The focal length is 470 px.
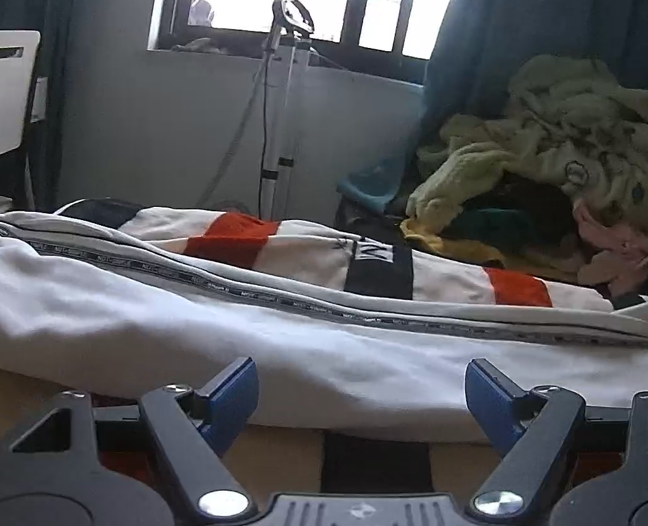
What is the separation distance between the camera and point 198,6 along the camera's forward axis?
1.794 meters

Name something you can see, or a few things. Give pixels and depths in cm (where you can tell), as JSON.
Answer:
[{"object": "slim metal stand", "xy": [283, 99], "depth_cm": 171.6}, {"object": "white trousers", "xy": [182, 320]}]

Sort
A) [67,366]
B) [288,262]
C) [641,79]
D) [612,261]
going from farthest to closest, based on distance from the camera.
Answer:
[641,79] > [612,261] > [288,262] > [67,366]

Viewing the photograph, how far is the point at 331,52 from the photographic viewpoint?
6.050ft

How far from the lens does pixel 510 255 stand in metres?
1.403

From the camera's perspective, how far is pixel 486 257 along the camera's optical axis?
1.377m

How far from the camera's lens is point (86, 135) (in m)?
1.824

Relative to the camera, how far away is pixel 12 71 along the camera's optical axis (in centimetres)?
111.5

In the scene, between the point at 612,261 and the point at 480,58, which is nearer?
the point at 612,261

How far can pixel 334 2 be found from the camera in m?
1.809

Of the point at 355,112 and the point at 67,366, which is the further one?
the point at 355,112

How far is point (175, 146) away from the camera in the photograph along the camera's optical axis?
1.841 m

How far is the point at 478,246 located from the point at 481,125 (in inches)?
21.14

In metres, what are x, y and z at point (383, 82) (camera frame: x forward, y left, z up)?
(1.780, -0.227, 0.725)

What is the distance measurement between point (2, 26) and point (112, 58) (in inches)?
22.27

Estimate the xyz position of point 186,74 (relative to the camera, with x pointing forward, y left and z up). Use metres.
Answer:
(1.754, 0.572, 0.762)

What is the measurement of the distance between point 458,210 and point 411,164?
1.178 feet

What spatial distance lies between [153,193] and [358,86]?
96.5cm
